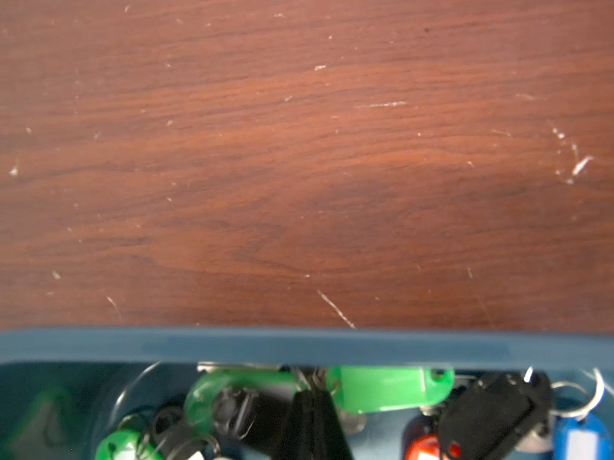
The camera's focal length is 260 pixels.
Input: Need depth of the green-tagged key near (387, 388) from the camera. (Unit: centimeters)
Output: The camera is 9.1 centimeters from the green-tagged key near (387, 388).
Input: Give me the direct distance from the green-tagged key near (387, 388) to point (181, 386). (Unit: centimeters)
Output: Somewhere around 8.2 centimeters.
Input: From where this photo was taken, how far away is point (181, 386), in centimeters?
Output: It's roughly 10.2 centimeters from the lens.
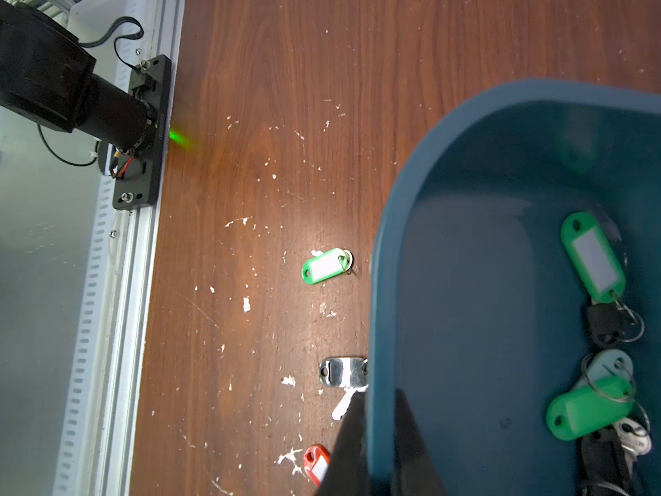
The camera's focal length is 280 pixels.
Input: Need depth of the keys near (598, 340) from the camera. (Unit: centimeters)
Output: The camera is 13.4 centimeters from the keys near (598, 340).
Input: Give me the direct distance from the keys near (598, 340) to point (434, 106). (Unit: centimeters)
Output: Somewhere around 19.5 centimeters.
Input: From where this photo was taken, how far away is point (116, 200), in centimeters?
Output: It's roughly 38.3 centimeters from the lens.
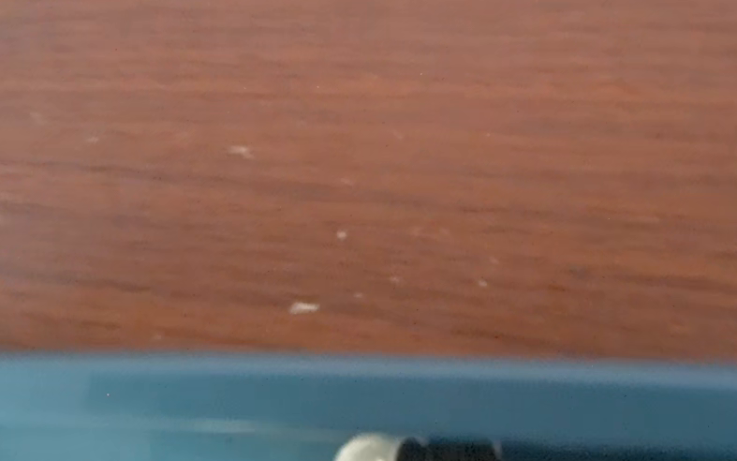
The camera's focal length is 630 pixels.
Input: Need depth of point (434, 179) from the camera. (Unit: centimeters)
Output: The camera is 12.3 centimeters from point (434, 179).
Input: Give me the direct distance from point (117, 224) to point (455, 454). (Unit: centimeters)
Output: Somewhere around 8.5 centimeters.
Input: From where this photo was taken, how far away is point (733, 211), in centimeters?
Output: It's roughly 11.1 centimeters from the lens.
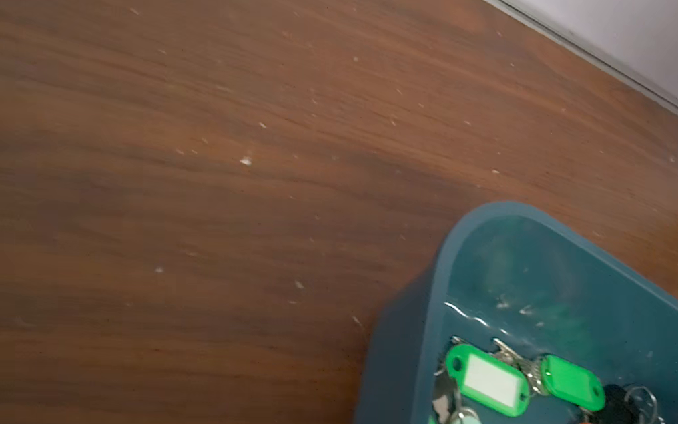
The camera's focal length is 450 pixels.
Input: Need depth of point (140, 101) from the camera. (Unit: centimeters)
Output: The camera is 19.6 centimeters from point (140, 101).
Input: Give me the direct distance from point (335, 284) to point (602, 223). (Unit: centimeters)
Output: Somewhere around 23.1 centimeters.
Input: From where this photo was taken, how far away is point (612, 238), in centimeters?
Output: It's roughly 31.3 centimeters from the lens.
